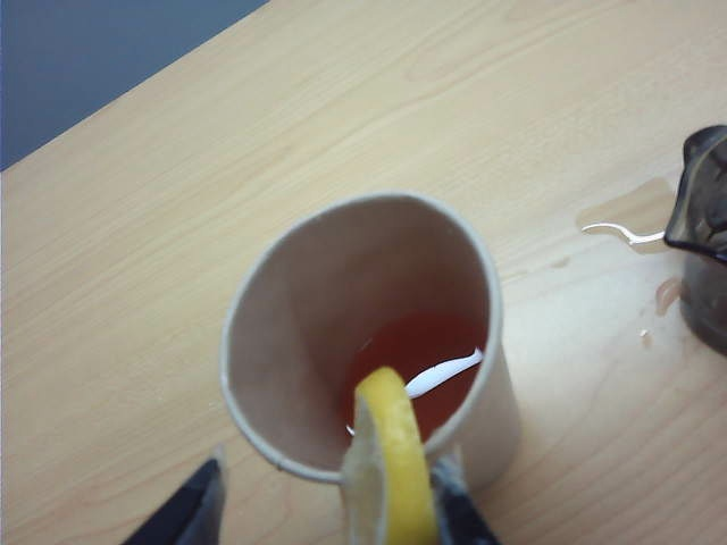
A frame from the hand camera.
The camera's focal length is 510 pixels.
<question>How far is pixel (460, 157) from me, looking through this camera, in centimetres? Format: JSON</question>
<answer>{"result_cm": 26.7}</answer>
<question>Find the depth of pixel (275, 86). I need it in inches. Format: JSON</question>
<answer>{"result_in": 14.5}</answer>
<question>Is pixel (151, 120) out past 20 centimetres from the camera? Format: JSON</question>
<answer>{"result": true}</answer>
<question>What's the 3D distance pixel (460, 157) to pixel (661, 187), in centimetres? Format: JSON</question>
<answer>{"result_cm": 9.4}</answer>
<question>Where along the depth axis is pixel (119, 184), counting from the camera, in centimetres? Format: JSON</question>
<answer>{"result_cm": 38.0}</answer>
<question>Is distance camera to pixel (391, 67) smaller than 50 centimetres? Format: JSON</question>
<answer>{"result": true}</answer>
